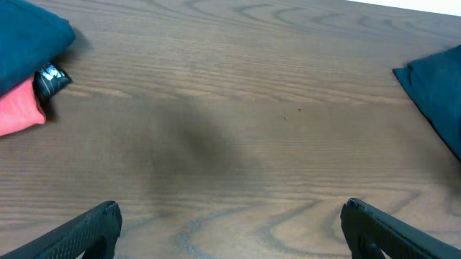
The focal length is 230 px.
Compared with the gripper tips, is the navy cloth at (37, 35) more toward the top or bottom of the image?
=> The navy cloth at (37, 35) is closer to the top edge than the gripper tips.
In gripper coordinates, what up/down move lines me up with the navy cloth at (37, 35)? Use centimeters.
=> Move the gripper 5.0 centimeters up.
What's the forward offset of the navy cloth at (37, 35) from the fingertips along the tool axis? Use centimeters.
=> The navy cloth at (37, 35) is 25.5 centimeters ahead.
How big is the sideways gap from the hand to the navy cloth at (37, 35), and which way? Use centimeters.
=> Estimate: 25.5 centimeters to the left.
